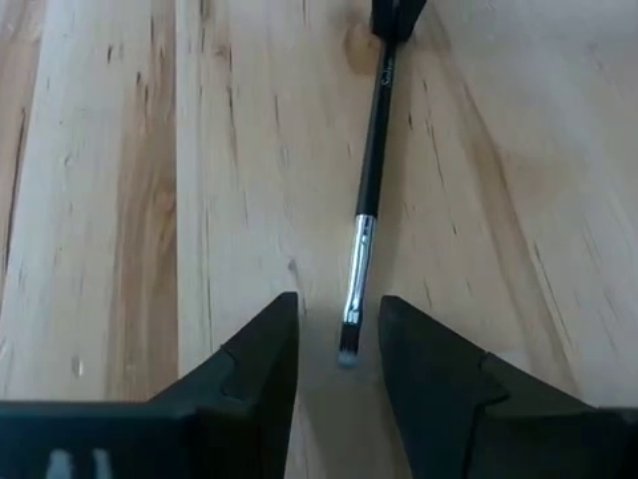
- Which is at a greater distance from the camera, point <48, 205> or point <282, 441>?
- Farther: point <48, 205>
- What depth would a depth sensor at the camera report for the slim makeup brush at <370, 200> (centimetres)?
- Estimated at 12.0 centimetres.
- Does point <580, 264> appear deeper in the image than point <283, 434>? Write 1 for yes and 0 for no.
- 1
